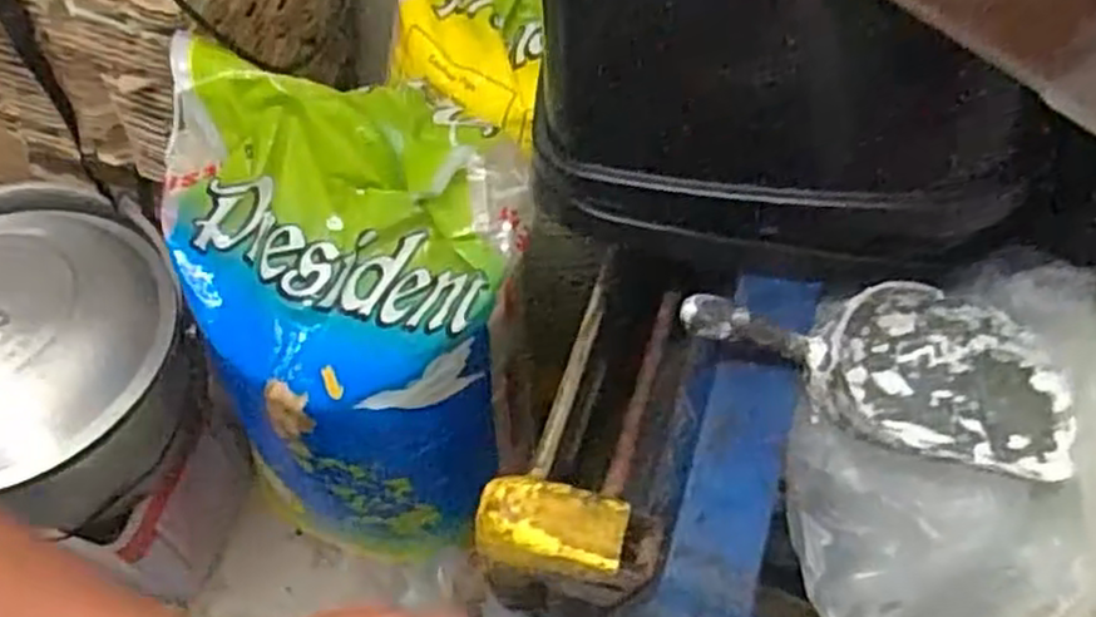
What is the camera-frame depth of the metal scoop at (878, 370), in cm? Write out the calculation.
Opposite edges: (679, 315), (1076, 413)
Real span across the view ≈ 23.2 cm
Apparent span = √((1076 − 679)² + (413 − 315)²) = 409 px
Focal length ≈ 900 px
Depth = focal length × real span / apparent span = 900 × 23.2 / 409 = 51.1 cm
